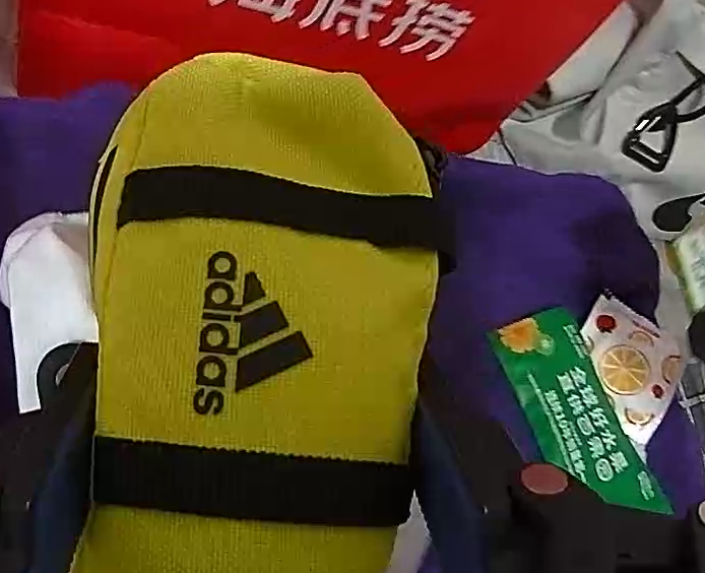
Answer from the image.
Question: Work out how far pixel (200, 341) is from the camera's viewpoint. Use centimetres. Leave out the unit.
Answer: 9.3

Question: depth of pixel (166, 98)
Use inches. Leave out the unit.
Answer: 3.9

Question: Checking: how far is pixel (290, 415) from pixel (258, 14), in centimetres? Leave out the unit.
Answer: 15.8

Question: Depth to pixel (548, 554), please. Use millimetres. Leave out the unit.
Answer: 68

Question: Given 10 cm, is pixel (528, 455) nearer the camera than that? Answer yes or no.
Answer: No.

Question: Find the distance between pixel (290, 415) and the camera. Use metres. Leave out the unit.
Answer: 0.095

